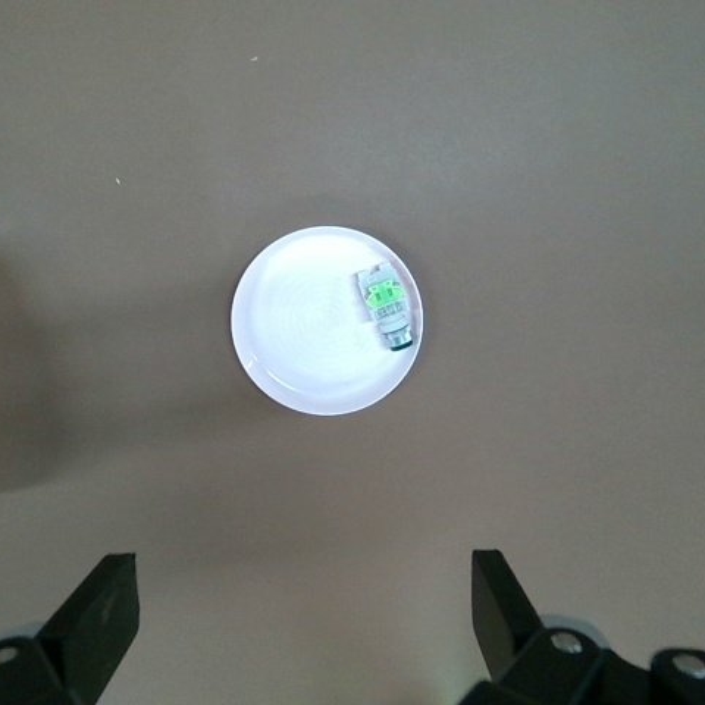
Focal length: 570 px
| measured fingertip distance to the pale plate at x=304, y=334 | 40.8 cm |
